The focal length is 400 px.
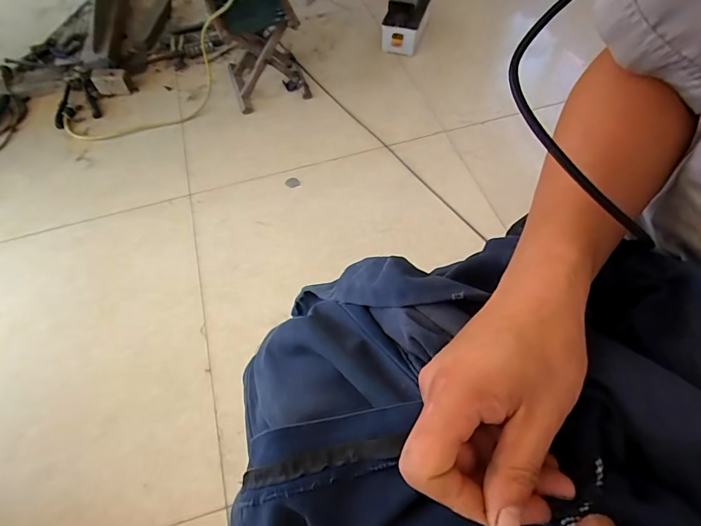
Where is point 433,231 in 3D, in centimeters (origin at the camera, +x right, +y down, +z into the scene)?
(22.3, -8.6, 109.8)

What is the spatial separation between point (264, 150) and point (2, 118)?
932mm

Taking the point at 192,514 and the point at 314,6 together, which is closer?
the point at 192,514

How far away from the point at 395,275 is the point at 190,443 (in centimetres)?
73.4

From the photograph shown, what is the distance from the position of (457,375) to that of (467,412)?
0.017 m

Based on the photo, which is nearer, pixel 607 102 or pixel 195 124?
pixel 607 102

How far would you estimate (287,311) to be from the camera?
3.240ft

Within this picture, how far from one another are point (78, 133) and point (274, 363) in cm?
137.5

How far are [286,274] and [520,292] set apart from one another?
85.2 centimetres

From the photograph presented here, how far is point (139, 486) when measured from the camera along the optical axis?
2.655 feet

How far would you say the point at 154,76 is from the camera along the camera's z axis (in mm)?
1480

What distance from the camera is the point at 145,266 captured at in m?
1.051

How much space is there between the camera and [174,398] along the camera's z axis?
88.5cm

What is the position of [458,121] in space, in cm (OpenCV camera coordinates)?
(35.4, -46.6, 131.5)

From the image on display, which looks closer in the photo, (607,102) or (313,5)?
(607,102)

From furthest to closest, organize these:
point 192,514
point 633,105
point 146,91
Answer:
1. point 146,91
2. point 192,514
3. point 633,105

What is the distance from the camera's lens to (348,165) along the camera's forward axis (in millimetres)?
1226

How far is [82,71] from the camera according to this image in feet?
4.801

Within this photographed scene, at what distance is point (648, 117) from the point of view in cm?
26.2

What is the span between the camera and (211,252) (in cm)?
107.8

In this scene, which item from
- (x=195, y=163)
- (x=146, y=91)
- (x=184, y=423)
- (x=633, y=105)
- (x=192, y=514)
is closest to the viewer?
(x=633, y=105)

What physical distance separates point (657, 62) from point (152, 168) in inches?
51.59

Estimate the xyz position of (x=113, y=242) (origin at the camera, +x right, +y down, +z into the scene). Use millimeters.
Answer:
(-653, -56, 1091)
